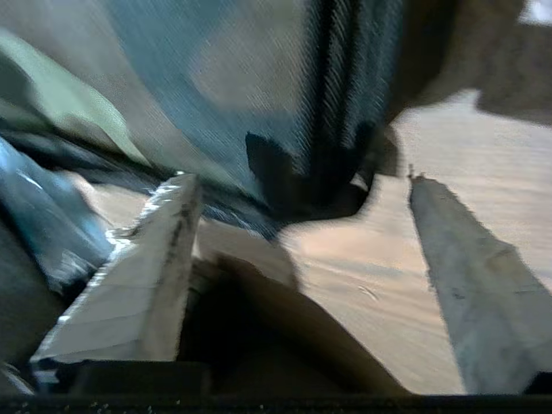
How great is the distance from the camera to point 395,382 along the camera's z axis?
0.456 metres

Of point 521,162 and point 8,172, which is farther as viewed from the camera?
point 8,172

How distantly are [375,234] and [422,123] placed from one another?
11.5 centimetres

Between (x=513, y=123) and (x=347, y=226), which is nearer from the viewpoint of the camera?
(x=513, y=123)

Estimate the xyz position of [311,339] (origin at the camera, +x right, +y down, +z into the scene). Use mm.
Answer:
(48, 178, 497)

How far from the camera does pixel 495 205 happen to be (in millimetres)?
266

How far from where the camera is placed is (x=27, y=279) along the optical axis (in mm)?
679

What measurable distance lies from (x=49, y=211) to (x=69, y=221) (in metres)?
0.034

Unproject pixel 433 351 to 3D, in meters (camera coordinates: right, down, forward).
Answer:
(0.166, 0.151, 0.386)

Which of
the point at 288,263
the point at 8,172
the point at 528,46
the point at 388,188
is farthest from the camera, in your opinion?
the point at 8,172

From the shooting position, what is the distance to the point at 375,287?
1.241 feet

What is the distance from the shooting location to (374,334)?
0.423 m

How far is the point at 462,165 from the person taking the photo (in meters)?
0.263

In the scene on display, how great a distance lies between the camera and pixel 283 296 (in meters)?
0.473

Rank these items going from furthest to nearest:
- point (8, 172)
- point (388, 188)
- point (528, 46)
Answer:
point (8, 172) → point (388, 188) → point (528, 46)

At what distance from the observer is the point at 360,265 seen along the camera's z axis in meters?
0.370

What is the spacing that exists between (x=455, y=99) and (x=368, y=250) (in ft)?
0.524

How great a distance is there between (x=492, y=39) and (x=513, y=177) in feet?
0.301

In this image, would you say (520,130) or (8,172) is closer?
(520,130)

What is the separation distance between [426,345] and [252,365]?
227 millimetres

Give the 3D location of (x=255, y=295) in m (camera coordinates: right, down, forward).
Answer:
(-0.028, 0.121, 0.507)

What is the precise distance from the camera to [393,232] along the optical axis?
0.325 metres

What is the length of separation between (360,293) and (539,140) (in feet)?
0.737
